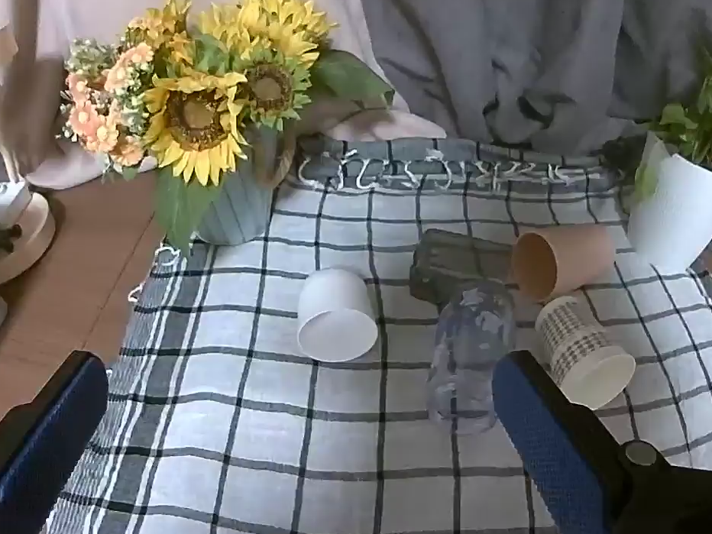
Prompt: Estimate how far from the lens the white cup at pixel (336, 328) is. In cm, please. Tell me briefly.
Response: Around 38.4 cm.

Prompt: Determine whether the white cup at pixel (336, 328) is wider than 20 cm. True or false?
Response: false

Prompt: Work out how far the tan cup at pixel (553, 258) is from the camera's viewpoint. In cm, please. Answer in a sentence.
Response: That's 41.8 cm.

